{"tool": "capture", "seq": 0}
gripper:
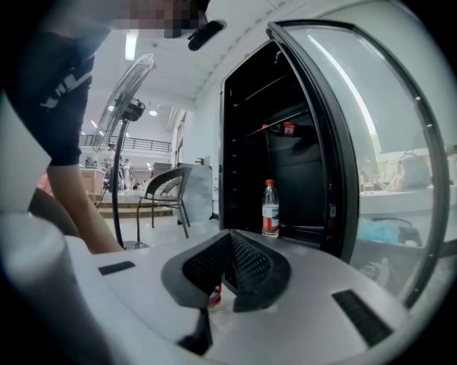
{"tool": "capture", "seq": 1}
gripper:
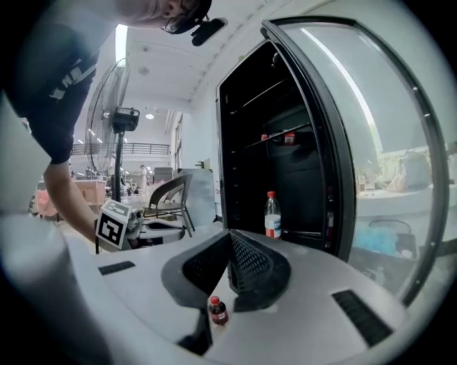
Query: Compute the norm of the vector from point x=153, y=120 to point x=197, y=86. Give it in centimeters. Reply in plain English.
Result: Measured point to point, point x=153, y=120 and point x=197, y=86 are 588.7 cm apart.
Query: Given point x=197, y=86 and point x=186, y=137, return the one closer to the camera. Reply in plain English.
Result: Of point x=197, y=86 and point x=186, y=137, the camera is closer to point x=197, y=86.
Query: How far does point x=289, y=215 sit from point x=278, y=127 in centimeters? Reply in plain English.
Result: The segment joining point x=278, y=127 and point x=289, y=215 has a length of 48.4 cm.
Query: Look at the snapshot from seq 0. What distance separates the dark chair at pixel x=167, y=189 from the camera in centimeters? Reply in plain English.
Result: The camera sees the dark chair at pixel x=167, y=189 at a depth of 122.1 cm.
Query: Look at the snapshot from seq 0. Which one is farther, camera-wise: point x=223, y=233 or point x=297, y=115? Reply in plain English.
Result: As for point x=223, y=233 and point x=297, y=115, the farther away is point x=297, y=115.
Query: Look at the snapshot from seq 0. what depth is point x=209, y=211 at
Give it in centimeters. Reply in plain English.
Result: Measured from the camera, point x=209, y=211 is 156.9 cm away.
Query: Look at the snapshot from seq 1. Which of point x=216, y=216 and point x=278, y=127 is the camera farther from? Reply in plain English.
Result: Of the pair point x=216, y=216 and point x=278, y=127, the one farther out is point x=216, y=216.
